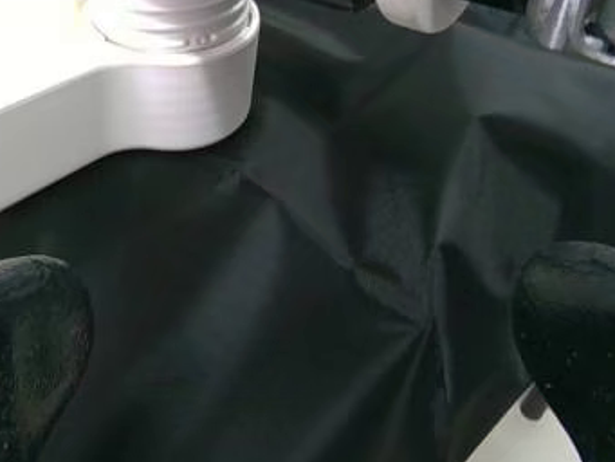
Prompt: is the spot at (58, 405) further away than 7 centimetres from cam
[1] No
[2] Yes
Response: 2

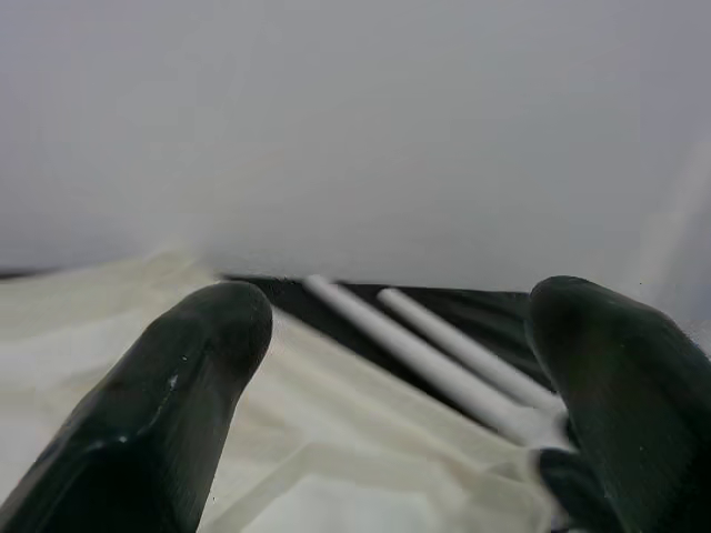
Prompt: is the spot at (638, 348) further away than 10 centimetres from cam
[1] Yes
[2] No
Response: 2

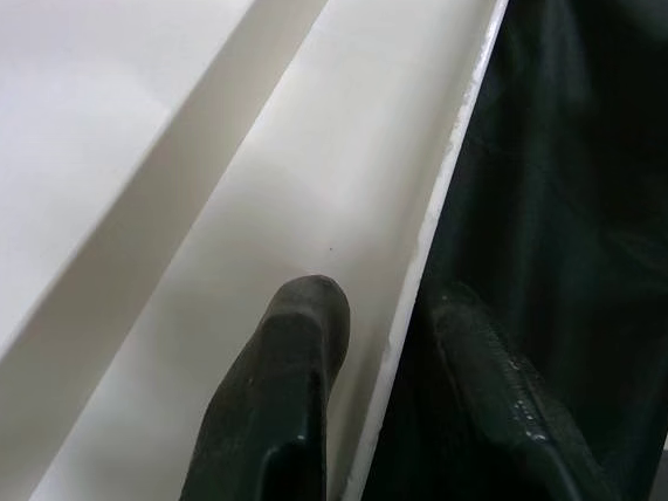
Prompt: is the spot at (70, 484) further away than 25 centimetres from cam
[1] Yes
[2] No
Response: 2

